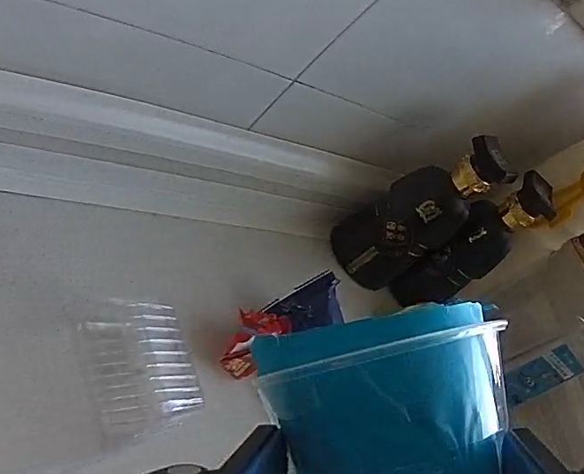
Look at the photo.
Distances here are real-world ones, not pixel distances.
Tell me the distance between point <240, 364> and point <116, 453>. Round it.
10 centimetres.
Of point <249, 420> and point <423, 285>, which is a longer way from the camera?
Point <423, 285>.
How far do you reckon point <423, 285> is from point <526, 226>? Round it.
10 centimetres.
Taking depth into account, what's the distance between point <142, 229> and point <249, 420>? Round it.
13 centimetres.
Along the optical axis, what's the offset from point <116, 453> to point <526, 226>? Round it.
17 centimetres.
Find the distance between point <240, 364> and the camera. Round it.
38 centimetres.
is the camera less than 32 centimetres away from point <142, 229>
Yes or no?
No.
